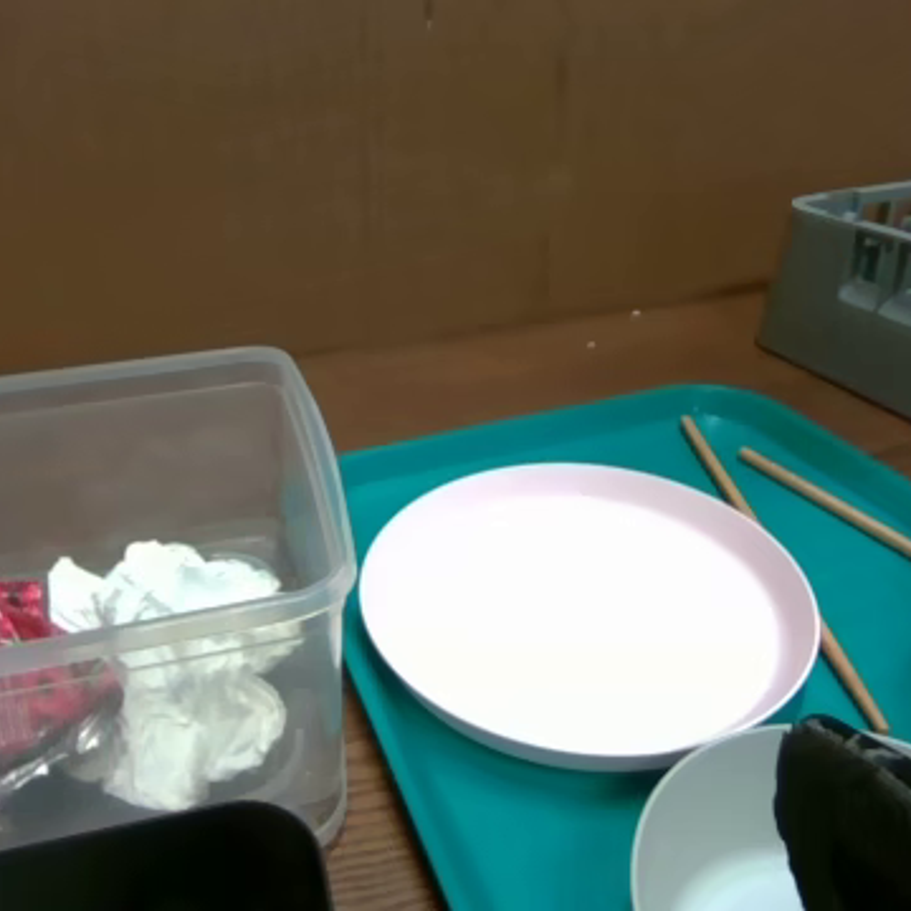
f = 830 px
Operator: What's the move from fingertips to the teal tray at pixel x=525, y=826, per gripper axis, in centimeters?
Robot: 4.6 centimetres right, 15.7 centimetres down, 12.0 centimetres forward
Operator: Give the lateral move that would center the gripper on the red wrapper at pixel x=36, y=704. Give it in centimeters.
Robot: 9.5 centimetres left
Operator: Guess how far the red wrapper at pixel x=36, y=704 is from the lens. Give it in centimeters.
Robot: About 22.2 centimetres
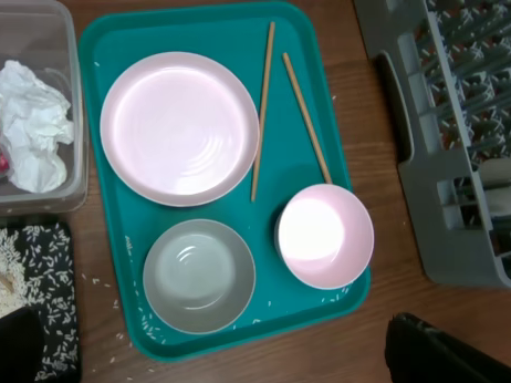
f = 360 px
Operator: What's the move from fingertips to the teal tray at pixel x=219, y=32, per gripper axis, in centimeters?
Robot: 0.4 centimetres right, 6.3 centimetres up, 44.0 centimetres forward
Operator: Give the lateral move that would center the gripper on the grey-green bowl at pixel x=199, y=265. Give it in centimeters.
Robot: 2.0 centimetres left
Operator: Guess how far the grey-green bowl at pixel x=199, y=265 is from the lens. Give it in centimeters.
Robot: About 42.1 centimetres
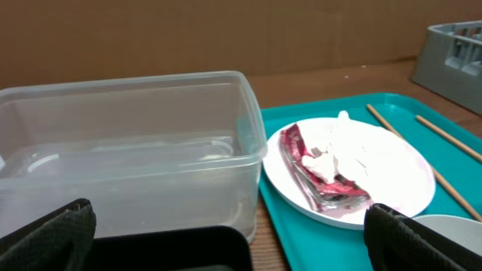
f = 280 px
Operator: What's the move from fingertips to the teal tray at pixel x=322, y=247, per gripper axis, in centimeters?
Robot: 8.5 centimetres right, 15.2 centimetres down, 10.9 centimetres forward
